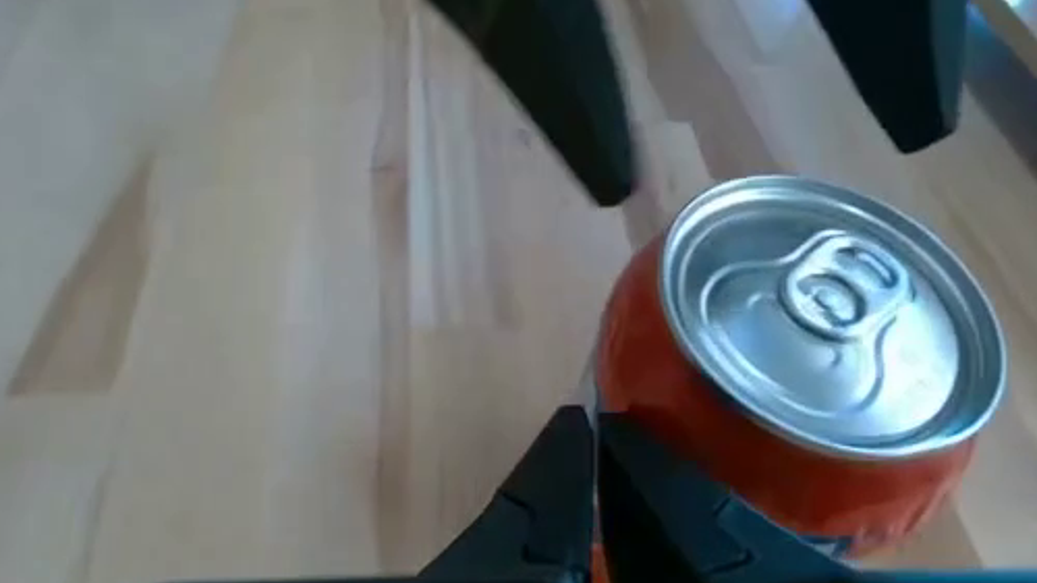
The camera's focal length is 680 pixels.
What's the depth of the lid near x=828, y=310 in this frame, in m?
roughly 0.105 metres
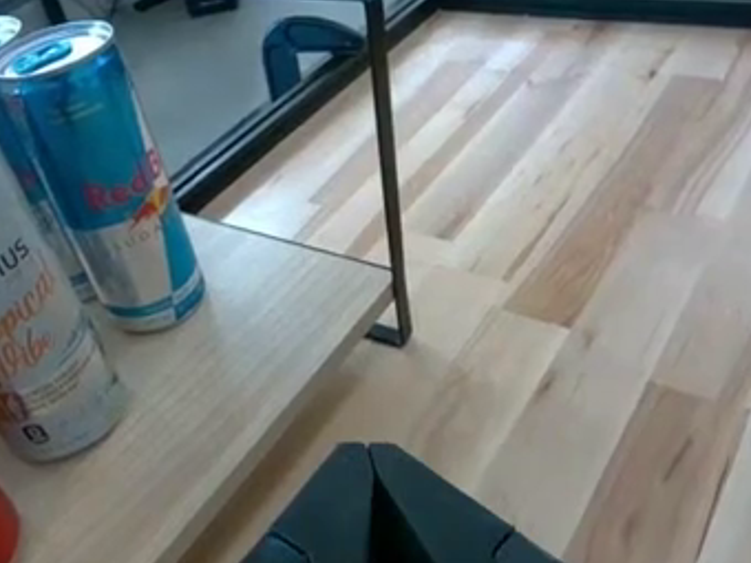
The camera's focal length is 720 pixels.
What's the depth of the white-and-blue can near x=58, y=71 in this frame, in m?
roughly 0.269 metres
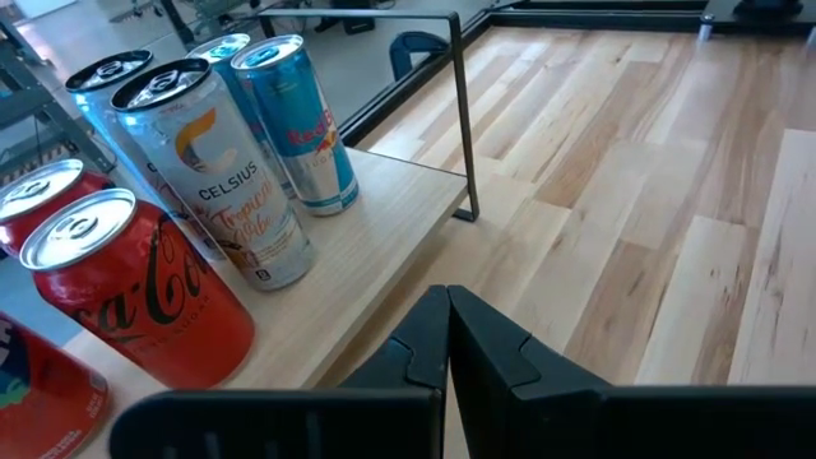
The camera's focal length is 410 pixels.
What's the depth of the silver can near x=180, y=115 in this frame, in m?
roughly 0.207 metres
